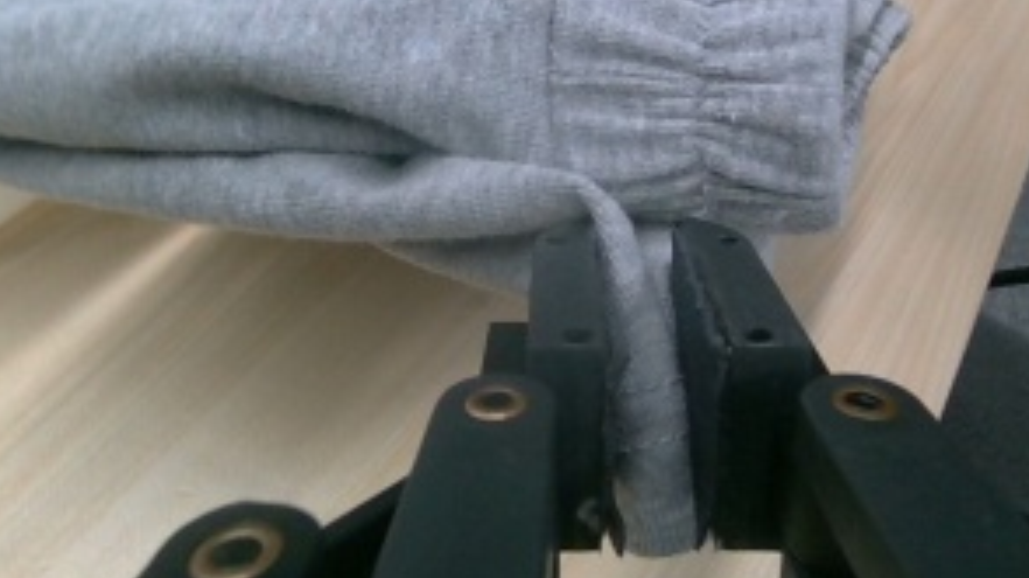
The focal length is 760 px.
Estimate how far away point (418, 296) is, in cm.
24.7
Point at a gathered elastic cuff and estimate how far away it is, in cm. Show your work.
Position in the image: (694, 54)
Opposite edges: (552, 89), (842, 95)
Apparent span = sqrt((842 - 552)^2 + (95 - 89)^2) = 290 px
Actual span ≈ 4.7 cm
Distance from the camera = focal length * actual span / apparent span = 760 * 4.7 / 290 = 12.3 cm
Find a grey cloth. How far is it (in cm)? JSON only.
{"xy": [421, 33], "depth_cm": 12.2}
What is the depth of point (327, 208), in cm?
12.1
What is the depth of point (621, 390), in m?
0.09
